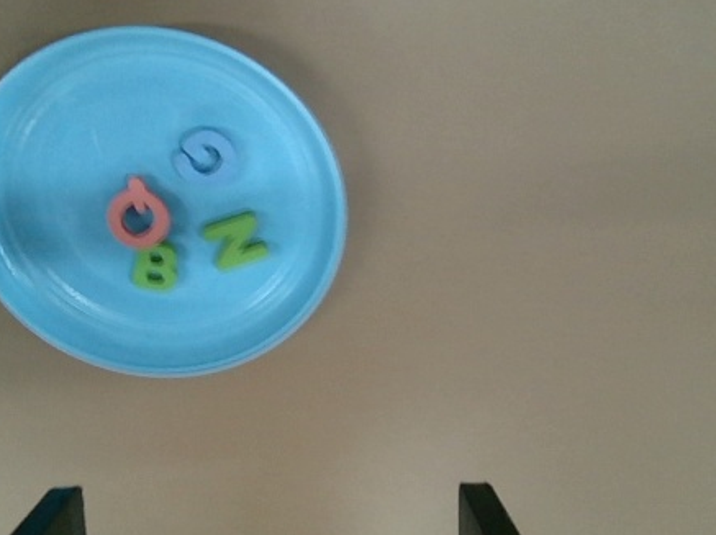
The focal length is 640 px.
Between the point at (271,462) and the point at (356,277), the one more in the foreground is the point at (356,277).
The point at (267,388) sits 16 in from the camera.
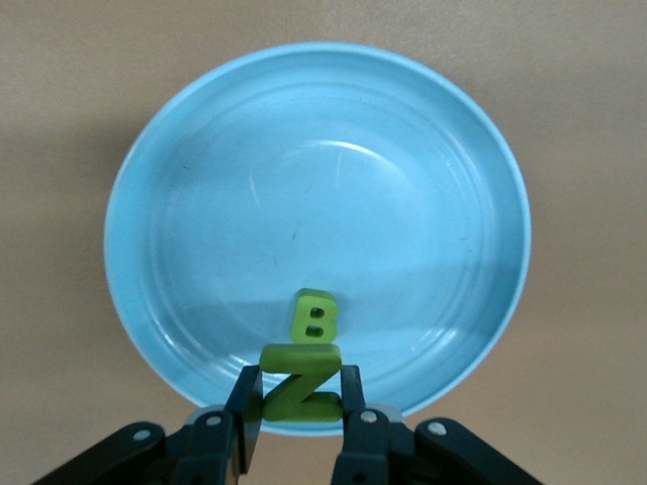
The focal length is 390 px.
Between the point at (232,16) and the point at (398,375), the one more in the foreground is the point at (232,16).
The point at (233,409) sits 5 in from the camera.
